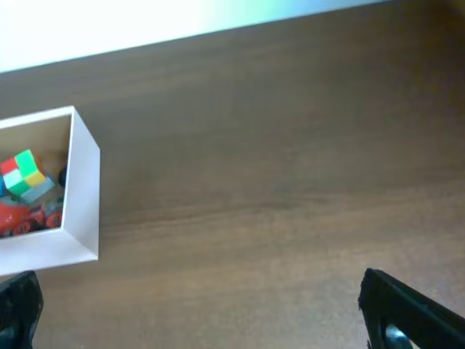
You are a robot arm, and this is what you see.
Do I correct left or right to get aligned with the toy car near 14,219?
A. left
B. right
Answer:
A. left
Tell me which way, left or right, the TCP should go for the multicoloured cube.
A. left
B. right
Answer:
A. left
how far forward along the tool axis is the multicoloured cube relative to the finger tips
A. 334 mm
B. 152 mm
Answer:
A. 334 mm
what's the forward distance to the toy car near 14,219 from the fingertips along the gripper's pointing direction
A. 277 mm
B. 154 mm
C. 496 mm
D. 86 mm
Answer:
A. 277 mm
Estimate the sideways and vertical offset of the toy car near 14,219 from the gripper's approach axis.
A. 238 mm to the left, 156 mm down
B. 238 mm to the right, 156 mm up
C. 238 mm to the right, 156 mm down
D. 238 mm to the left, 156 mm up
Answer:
A. 238 mm to the left, 156 mm down
